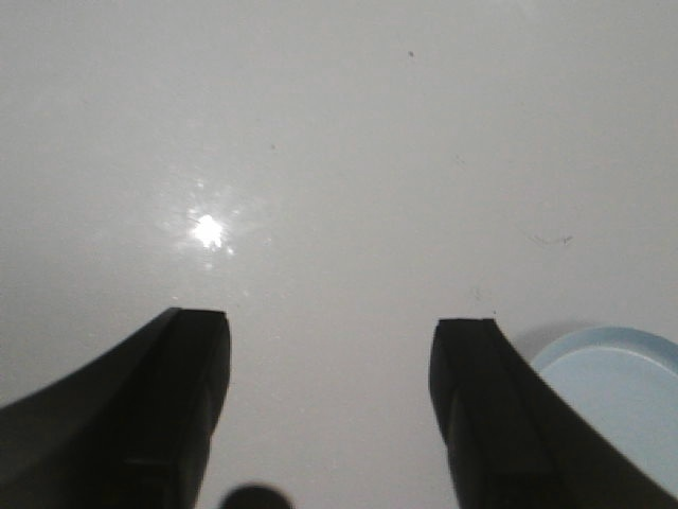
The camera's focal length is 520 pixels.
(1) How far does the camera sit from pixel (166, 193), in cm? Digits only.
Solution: 43.0
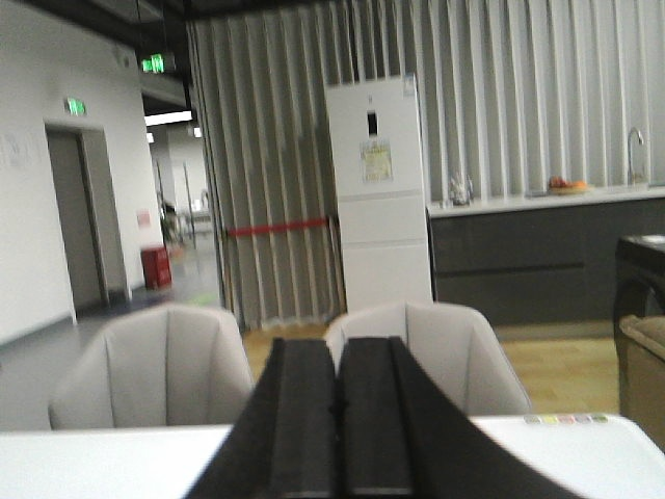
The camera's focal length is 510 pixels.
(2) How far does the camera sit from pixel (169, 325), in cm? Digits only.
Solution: 133.5
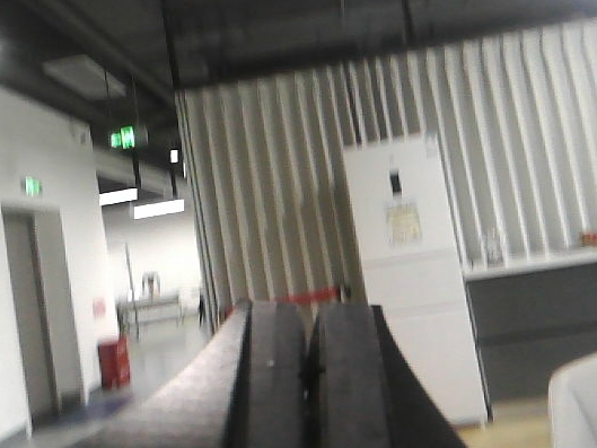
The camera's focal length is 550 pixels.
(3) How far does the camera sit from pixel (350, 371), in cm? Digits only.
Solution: 8.9
